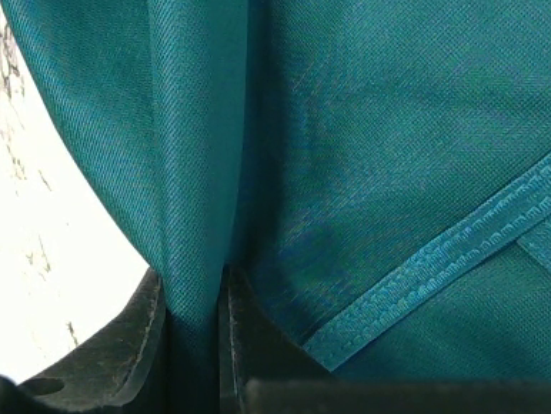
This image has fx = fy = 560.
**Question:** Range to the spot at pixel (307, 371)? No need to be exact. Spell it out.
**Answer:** Eight centimetres.

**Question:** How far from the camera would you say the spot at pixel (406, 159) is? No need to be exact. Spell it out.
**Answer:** Twelve centimetres.

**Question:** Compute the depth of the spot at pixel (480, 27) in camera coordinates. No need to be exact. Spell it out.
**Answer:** Eleven centimetres.

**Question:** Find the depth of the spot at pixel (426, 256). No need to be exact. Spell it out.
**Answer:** Twelve centimetres.

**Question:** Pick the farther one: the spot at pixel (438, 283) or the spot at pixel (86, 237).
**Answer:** The spot at pixel (86, 237).

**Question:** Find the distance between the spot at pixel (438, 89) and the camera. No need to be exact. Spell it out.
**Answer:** Twelve centimetres.

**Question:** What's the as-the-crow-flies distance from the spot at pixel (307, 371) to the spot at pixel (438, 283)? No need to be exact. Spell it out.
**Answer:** Five centimetres.

